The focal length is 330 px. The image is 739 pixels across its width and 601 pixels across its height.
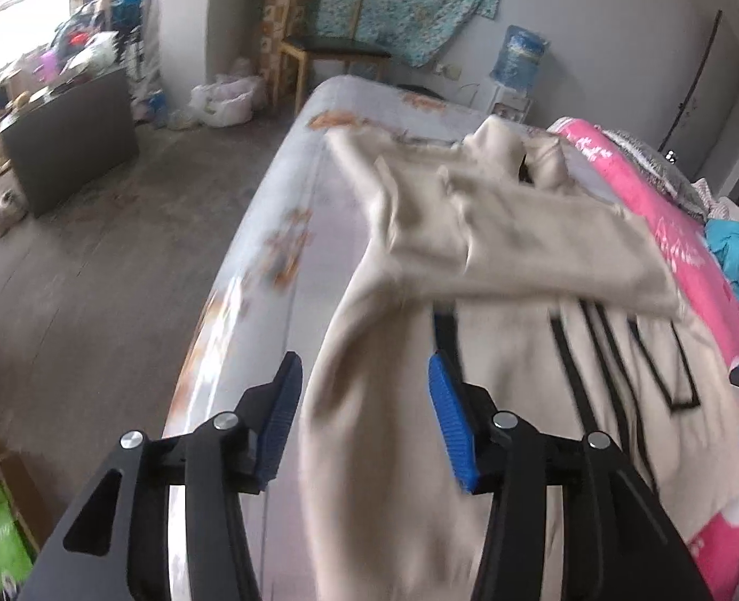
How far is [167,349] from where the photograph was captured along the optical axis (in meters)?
0.639

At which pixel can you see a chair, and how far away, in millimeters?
(332, 52), 1006 millimeters

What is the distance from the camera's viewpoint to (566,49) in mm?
1302

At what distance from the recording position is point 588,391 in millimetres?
194

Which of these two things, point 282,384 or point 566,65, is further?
point 566,65

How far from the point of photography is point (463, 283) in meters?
0.222

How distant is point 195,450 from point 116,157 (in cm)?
142.3

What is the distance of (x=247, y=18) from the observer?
3.789ft

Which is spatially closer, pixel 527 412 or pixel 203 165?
pixel 527 412

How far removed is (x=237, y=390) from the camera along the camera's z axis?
15.8 centimetres

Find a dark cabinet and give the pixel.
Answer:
(76,137)

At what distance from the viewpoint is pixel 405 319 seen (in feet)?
0.676

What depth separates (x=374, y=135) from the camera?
1.042ft

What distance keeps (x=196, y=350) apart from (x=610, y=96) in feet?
8.464

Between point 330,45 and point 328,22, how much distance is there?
59.1cm

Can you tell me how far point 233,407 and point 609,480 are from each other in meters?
0.161

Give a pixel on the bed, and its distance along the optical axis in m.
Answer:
[279, 217], 0.243 m

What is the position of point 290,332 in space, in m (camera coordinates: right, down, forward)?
(-0.045, 0.018, 0.185)

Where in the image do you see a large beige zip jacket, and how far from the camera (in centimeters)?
(524, 345), 21.2 centimeters

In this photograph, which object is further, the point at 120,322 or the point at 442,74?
the point at 442,74

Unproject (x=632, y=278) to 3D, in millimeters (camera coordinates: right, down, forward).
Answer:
(288, -19, 275)
